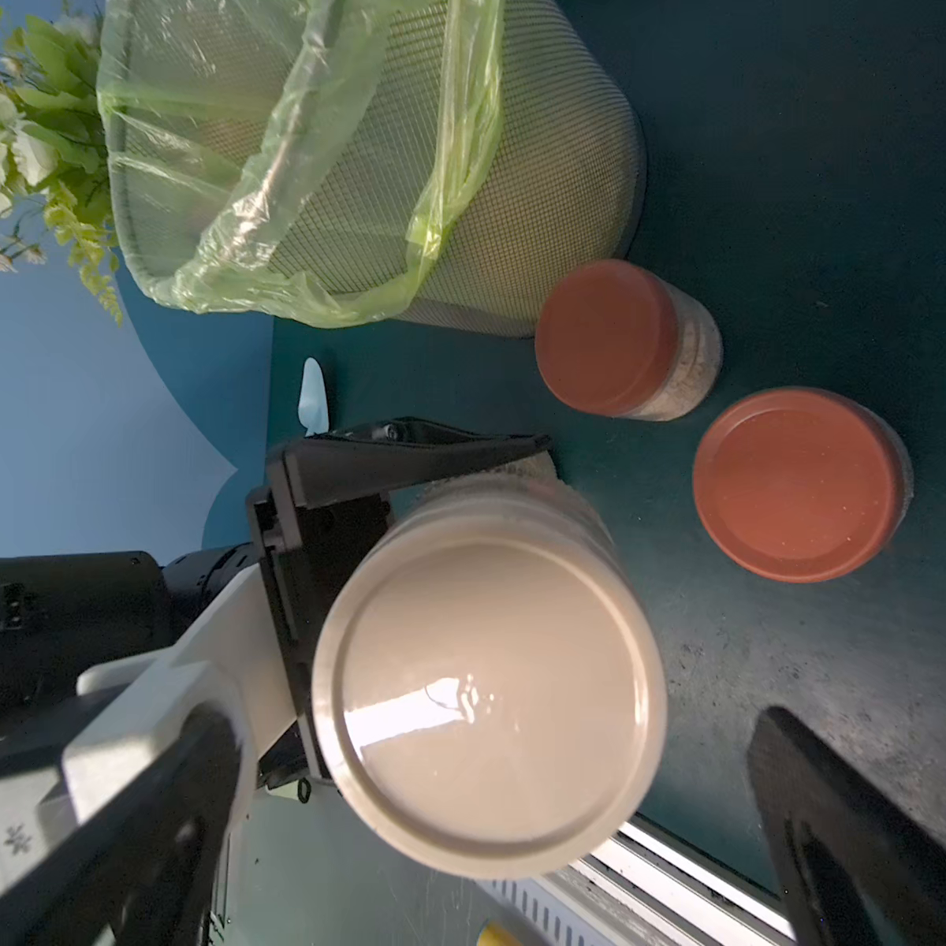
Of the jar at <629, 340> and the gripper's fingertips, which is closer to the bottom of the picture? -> The gripper's fingertips
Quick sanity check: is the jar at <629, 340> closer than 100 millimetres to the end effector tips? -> No
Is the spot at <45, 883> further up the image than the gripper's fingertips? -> No
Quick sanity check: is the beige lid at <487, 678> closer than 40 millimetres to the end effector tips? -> Yes
